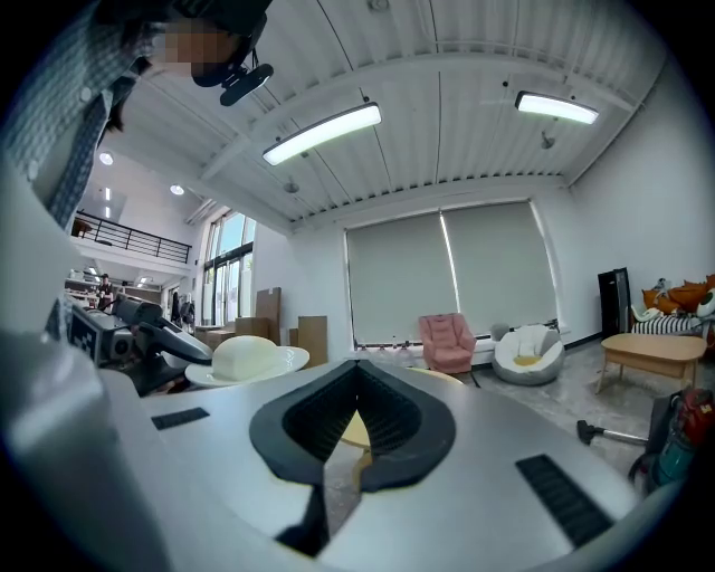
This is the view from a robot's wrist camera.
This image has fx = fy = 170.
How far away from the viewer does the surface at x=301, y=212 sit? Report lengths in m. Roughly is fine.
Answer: 2.45m
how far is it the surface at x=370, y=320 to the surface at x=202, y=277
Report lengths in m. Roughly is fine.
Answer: 3.88m
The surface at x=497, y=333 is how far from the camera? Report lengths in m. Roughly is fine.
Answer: 1.56m
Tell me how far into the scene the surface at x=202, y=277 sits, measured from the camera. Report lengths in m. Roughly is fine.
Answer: 3.08m
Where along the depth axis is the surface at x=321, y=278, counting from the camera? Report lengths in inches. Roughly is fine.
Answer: 94in
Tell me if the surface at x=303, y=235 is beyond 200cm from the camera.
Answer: Yep
